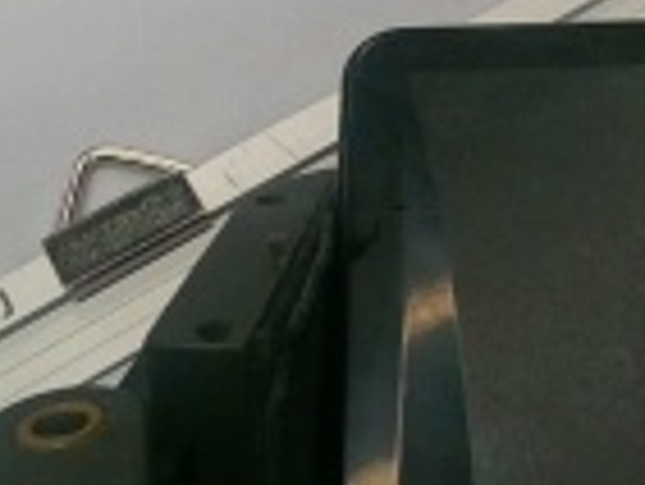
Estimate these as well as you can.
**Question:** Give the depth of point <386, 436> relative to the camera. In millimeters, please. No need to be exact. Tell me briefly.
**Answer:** 80 mm or so.

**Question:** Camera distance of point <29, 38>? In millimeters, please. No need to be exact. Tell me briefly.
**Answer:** The depth is 159 mm.

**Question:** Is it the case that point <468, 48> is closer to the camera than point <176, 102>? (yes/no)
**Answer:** Yes.

